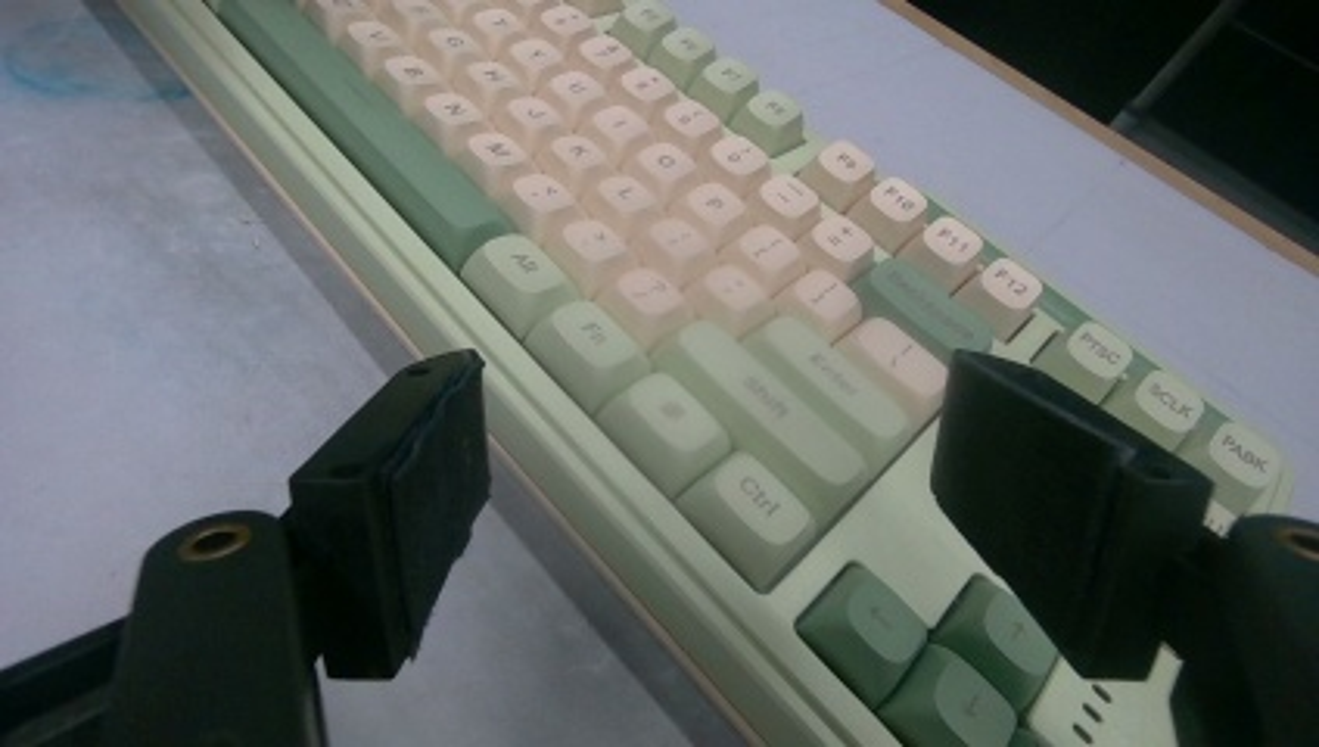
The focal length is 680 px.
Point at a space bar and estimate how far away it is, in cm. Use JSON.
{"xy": [446, 210], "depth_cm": 15.3}
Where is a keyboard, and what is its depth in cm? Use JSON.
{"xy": [598, 216], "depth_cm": 16.9}
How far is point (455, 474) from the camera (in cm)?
8.6
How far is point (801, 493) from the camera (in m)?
0.133
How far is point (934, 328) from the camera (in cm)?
16.4
